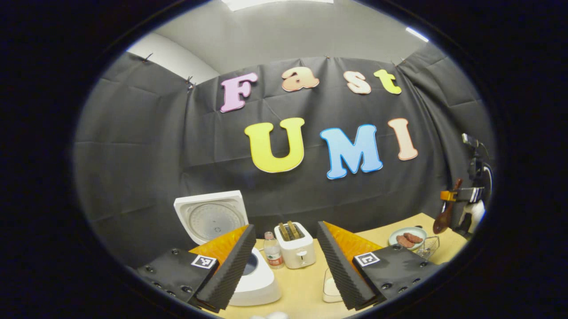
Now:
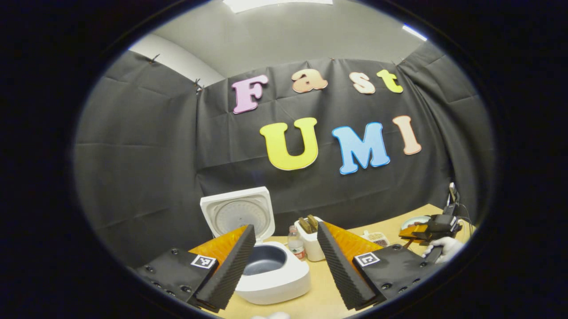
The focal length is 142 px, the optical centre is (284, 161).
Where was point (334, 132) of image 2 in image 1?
[323, 133]
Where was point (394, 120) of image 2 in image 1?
[389, 123]
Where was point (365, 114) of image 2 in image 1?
[358, 115]
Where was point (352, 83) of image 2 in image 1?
[346, 82]
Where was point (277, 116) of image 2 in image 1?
[263, 116]
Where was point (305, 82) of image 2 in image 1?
[295, 81]
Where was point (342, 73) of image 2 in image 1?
[337, 72]
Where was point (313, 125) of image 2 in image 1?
[300, 126]
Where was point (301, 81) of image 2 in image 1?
[292, 80]
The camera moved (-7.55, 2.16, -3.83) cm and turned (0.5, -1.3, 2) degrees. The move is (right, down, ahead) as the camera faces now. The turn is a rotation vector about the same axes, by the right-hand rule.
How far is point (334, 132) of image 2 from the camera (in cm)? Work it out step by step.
Match in image 1: (323, 133)
Lens distortion: too large to triangulate
Estimated depth: about 80.4 cm
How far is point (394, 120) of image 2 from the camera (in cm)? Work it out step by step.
Match in image 1: (389, 123)
Lens distortion: too large to triangulate
Estimated depth: about 71.1 cm
